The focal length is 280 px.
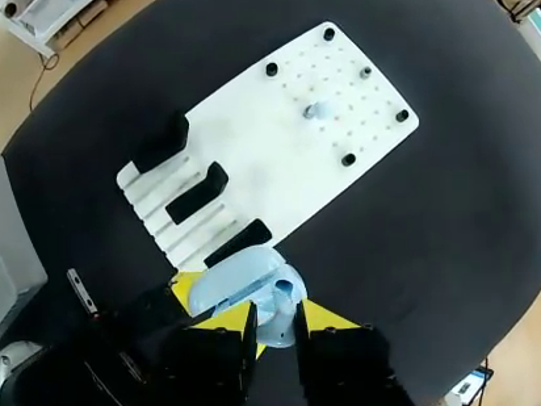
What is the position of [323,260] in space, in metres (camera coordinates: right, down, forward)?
(0.052, 0.057, 0.266)

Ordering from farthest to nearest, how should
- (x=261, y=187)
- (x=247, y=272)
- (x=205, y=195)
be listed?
(x=261, y=187) → (x=205, y=195) → (x=247, y=272)

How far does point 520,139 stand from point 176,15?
0.50m

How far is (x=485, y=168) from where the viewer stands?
26.7cm

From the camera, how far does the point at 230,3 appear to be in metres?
0.28

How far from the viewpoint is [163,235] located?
261mm

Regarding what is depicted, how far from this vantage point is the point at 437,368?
0.864 feet

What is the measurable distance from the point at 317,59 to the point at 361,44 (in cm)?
6.4

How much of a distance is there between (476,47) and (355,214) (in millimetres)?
316

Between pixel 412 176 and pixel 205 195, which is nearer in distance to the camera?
pixel 205 195

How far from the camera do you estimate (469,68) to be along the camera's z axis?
27.0cm

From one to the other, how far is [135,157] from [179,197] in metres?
0.06

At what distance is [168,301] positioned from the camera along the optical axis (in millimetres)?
126

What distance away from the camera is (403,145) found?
0.880 feet

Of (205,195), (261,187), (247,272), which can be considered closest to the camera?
(247,272)

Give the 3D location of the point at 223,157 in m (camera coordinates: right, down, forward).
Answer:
(-0.045, -0.044, 0.264)

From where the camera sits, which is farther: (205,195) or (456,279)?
(456,279)

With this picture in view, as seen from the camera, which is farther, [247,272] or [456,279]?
[456,279]

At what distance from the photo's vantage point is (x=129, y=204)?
10.63 inches

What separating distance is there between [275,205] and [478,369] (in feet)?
3.33

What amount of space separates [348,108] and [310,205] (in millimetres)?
107

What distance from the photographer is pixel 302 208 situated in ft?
0.86

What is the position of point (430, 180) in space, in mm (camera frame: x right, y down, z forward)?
(173, -25, 268)
